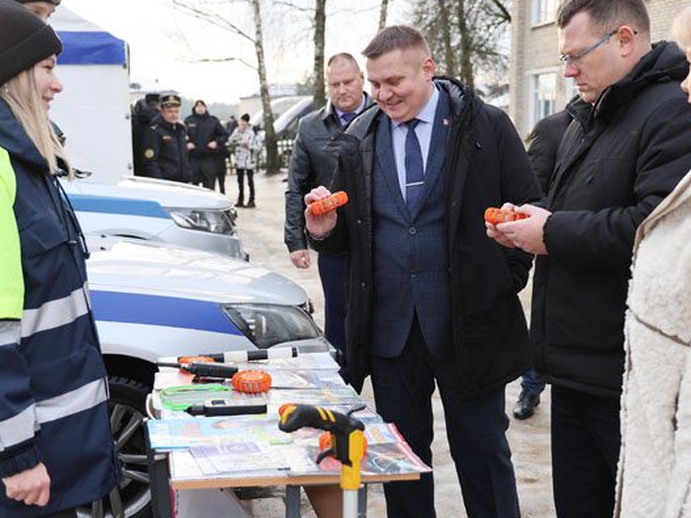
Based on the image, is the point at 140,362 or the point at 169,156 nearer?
the point at 140,362

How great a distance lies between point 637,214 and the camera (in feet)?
8.58

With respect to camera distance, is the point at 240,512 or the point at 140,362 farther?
the point at 140,362

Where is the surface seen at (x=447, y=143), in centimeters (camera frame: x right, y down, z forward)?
(36, -41, 326)

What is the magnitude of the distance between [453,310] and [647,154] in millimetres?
905

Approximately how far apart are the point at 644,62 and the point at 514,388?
383cm

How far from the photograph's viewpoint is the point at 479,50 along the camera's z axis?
36.4 metres

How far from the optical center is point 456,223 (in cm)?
321

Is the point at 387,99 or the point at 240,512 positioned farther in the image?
the point at 387,99

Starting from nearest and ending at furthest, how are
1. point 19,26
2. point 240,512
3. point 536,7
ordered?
point 19,26 < point 240,512 < point 536,7

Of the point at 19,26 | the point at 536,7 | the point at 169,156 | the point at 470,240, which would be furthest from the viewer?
the point at 536,7

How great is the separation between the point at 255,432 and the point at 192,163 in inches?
539

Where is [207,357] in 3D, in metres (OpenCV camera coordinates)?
(-0.48, 0.34, 3.19)

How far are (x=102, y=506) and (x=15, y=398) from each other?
6.14ft

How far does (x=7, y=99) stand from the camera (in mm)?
2232

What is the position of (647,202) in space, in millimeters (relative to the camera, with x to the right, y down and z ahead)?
(862, -161, 2608)

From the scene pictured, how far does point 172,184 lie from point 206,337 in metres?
5.18

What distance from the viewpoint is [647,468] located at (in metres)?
1.86

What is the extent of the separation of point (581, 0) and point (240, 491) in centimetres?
187

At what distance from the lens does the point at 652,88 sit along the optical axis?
108 inches

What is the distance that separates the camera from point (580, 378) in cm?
276

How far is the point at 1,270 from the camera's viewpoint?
80.0 inches

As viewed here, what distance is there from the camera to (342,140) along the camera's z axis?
11.4 ft
